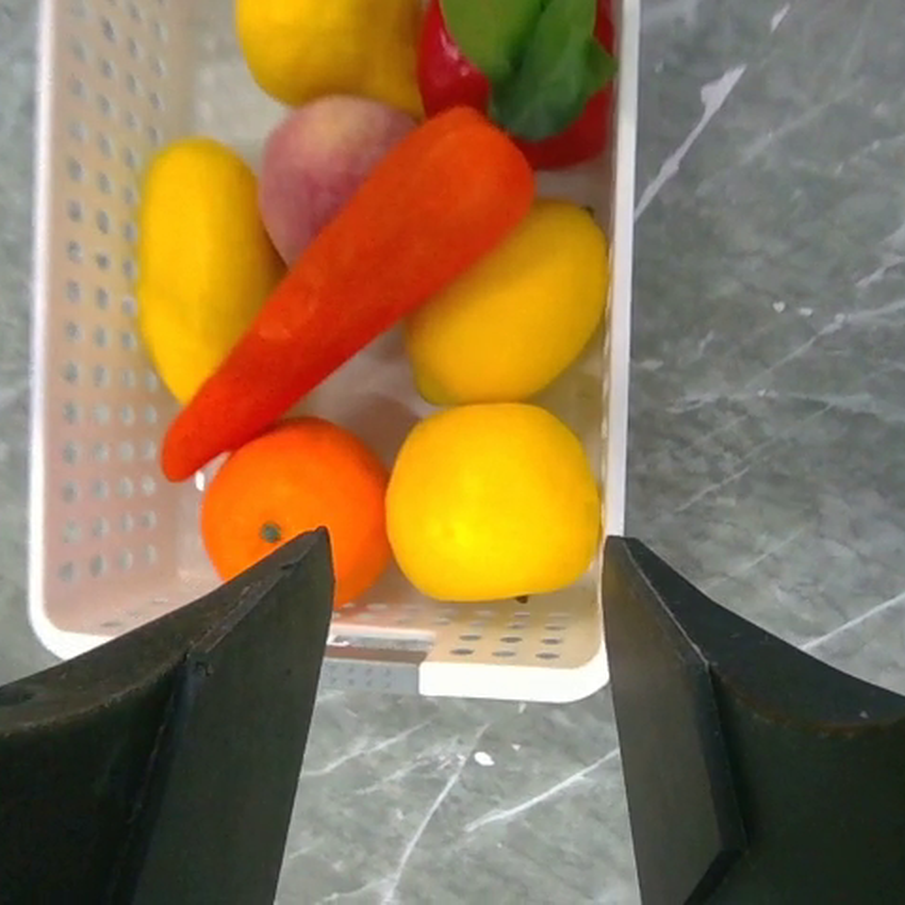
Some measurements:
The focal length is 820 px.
If this image loads line by line from the bottom up, which of the orange @ 304,479 or the red pepper @ 536,83 appears on screen first?
A. the red pepper
B. the orange
B
Which side of the orange @ 304,479, right or left as the camera sees it, would you poke so that it slides closer to the red pepper @ 536,83?
A. right
B. left
B
Does dragging the orange @ 304,479 leftward take it away from the middle of the image?
A. no
B. yes
B
